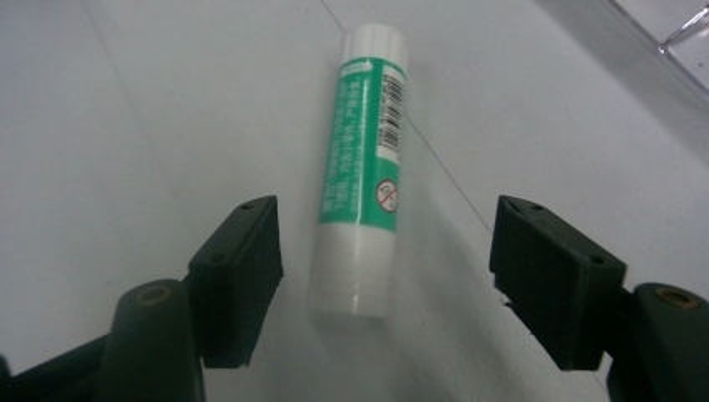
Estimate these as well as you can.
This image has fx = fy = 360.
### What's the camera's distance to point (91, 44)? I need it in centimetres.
approx. 15.6 centimetres

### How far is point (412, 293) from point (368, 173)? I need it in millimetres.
approx. 45 millimetres

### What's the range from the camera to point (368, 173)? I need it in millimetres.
approx. 107 millimetres

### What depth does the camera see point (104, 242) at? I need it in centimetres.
approx. 13.4 centimetres

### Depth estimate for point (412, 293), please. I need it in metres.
approx. 0.122 metres

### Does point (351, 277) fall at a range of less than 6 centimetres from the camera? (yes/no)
no

